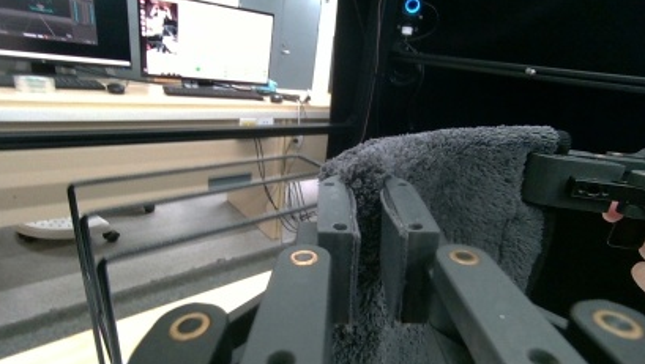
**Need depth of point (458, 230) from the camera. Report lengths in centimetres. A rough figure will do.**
16 cm

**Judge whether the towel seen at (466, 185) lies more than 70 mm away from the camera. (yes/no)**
yes

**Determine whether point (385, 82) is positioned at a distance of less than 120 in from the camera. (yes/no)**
yes

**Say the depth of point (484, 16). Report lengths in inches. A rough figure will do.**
47 in

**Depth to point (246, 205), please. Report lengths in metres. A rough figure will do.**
2.00 m

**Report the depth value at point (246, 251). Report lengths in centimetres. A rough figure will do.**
173 cm

